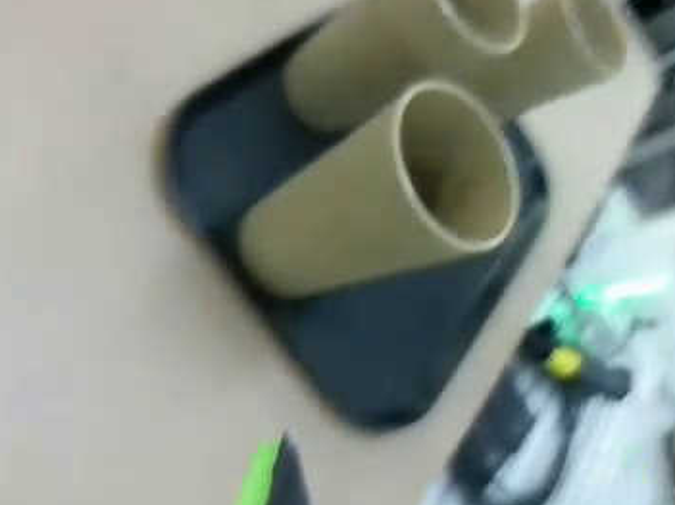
Q1. The spot at pixel (x=670, y=421) or the cups at pixel (x=385, y=196), which one's closer?
A1. The cups at pixel (x=385, y=196)

Q2. What's farther from the viewpoint: the spot at pixel (x=458, y=456) or the spot at pixel (x=591, y=363)?
A2. The spot at pixel (x=591, y=363)

Q3. Tell me how far into the scene the spot at pixel (x=583, y=141) sits, measured from the camera. Report lengths in centimetres.
A3. 72.7cm

Q4. Depth reading at the spot at pixel (x=627, y=419)? Report lengths in centimetres.
A4. 91.5cm

